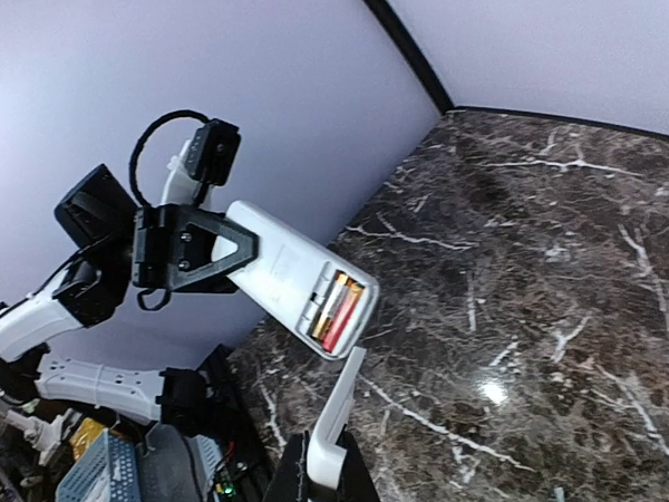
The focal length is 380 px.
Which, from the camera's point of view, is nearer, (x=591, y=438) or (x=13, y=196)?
(x=591, y=438)

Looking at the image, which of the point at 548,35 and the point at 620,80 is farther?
the point at 548,35

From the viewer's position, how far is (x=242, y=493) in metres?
0.47

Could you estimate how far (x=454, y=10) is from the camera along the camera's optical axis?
556 millimetres

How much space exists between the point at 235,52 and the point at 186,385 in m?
0.55

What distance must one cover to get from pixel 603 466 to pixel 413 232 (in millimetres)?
441

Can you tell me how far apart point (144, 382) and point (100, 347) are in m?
0.24

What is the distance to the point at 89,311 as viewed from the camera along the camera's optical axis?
1.123ft

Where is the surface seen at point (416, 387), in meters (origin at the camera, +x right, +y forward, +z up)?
(0.100, 0.435, -0.165)

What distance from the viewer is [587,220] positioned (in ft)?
1.36

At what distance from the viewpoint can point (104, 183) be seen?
301 millimetres

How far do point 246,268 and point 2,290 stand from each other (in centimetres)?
60.0

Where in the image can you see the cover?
[338,422]

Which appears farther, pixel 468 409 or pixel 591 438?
pixel 468 409

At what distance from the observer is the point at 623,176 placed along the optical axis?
1.332 ft

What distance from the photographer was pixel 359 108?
2.388 ft

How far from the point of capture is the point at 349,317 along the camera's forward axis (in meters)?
0.20

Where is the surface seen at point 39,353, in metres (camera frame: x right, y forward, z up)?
(-0.432, 0.431, -0.150)
